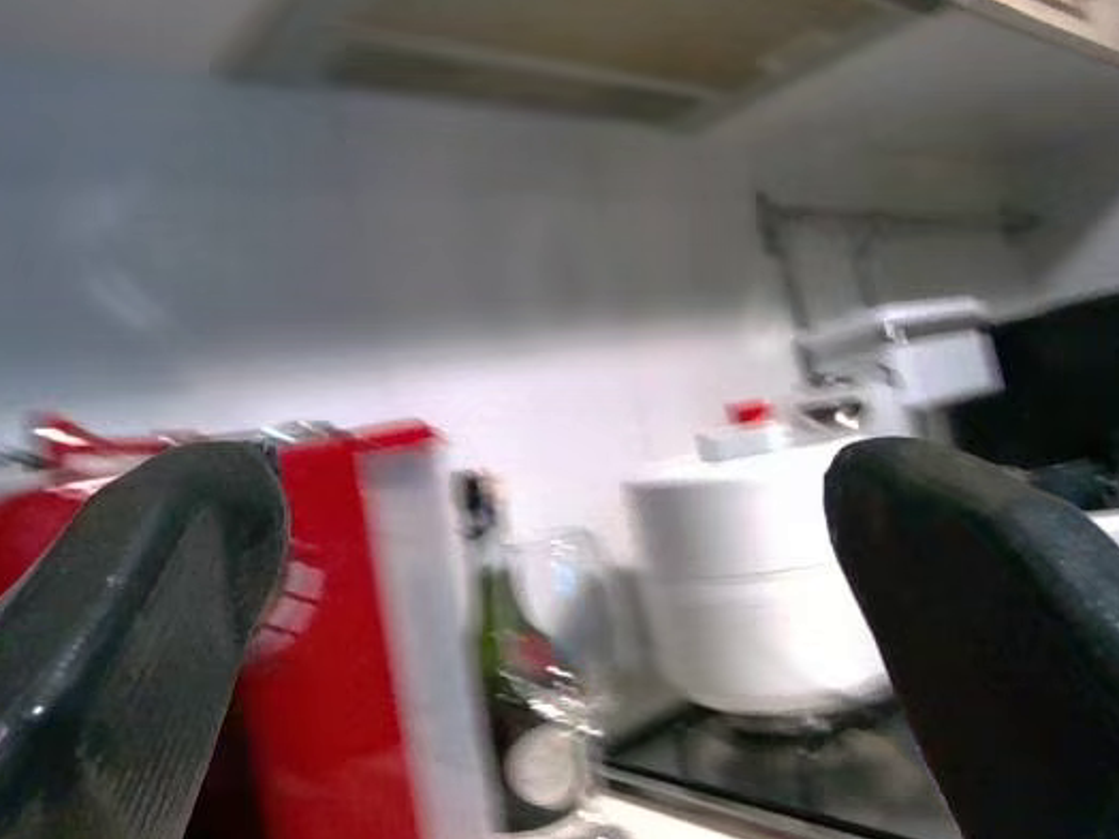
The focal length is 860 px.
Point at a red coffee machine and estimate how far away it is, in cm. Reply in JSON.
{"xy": [300, 833], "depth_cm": 38.1}
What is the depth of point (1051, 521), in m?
0.07
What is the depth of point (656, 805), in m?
0.60
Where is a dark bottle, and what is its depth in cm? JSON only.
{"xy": [532, 750], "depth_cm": 57.9}
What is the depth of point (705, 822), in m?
0.57
